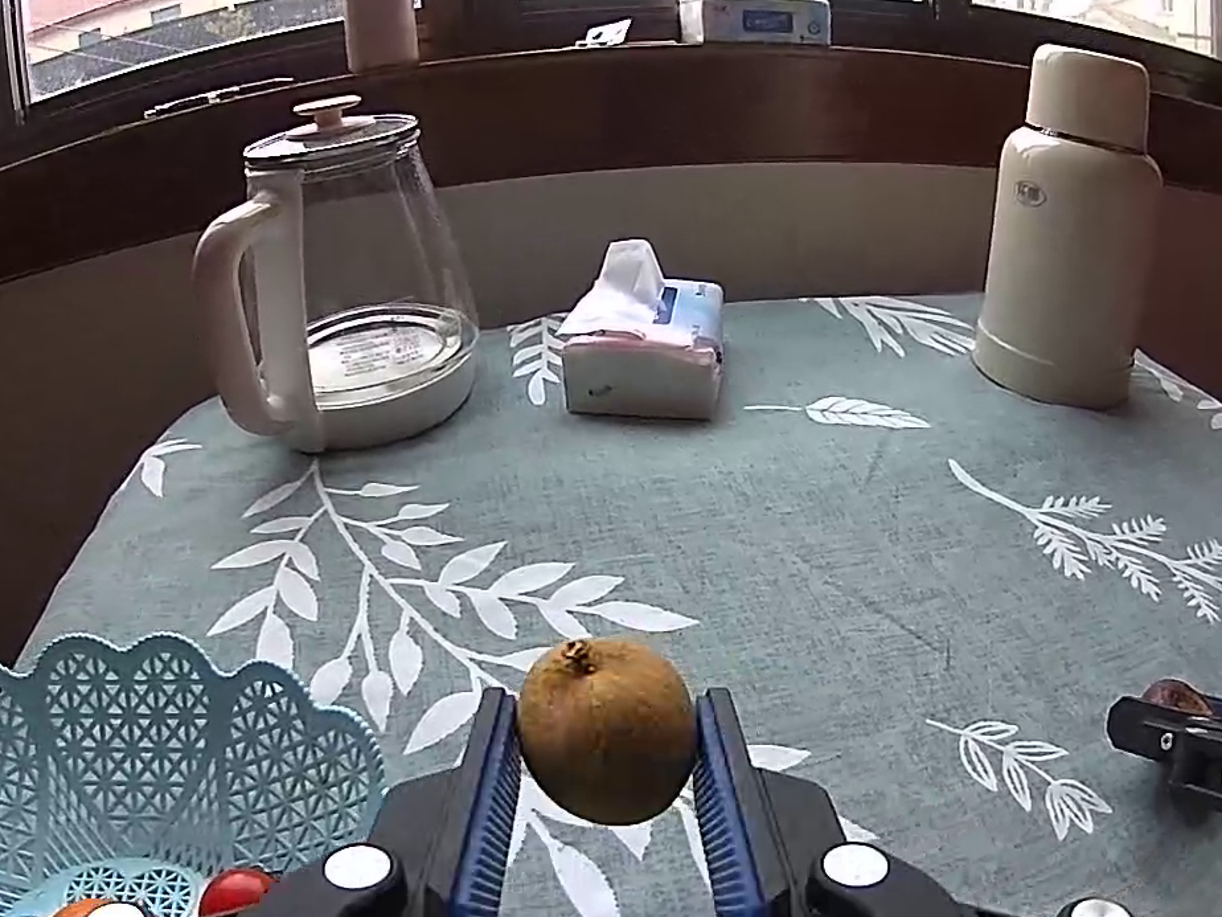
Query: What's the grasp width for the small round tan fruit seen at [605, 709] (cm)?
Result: I'd say 2.5 centimetres.
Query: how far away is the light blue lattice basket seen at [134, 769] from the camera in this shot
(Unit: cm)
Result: 24.4 centimetres or so.
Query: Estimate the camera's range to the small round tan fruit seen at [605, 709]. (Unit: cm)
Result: The camera is 11.0 centimetres from the small round tan fruit seen at [605, 709].
